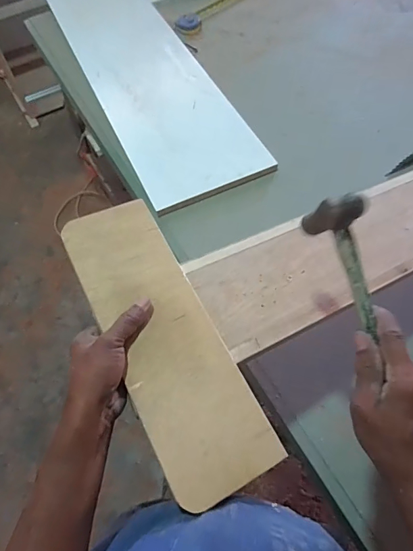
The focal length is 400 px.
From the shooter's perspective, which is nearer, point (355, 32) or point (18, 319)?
point (355, 32)

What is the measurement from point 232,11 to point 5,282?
1.429m

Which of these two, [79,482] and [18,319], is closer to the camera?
[79,482]

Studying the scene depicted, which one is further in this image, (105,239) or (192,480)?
(105,239)

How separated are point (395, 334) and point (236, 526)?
0.220 meters

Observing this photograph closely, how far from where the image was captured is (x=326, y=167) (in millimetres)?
880

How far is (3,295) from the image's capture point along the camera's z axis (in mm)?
1760

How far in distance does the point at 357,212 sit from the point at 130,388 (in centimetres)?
29.0

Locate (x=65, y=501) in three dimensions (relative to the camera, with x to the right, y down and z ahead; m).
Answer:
(-0.126, 0.201, 0.364)

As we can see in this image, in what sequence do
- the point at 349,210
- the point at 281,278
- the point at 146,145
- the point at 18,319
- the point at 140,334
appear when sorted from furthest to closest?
the point at 18,319 → the point at 146,145 → the point at 281,278 → the point at 140,334 → the point at 349,210

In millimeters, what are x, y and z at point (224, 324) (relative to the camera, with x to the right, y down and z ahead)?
(21, 60, 489)

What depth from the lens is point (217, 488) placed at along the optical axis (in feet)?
1.286

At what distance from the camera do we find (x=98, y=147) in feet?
3.386

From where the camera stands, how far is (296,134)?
947 millimetres

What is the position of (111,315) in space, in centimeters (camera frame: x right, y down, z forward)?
(-10.9, 4.5, 45.8)

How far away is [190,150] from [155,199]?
16.0 cm

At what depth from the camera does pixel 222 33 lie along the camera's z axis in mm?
1172

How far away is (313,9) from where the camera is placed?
3.951ft

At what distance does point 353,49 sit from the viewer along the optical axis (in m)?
1.070

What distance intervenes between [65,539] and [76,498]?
0.031 metres

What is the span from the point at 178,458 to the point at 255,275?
0.793 ft

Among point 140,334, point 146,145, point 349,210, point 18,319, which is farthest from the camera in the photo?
point 18,319

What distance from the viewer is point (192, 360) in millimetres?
451
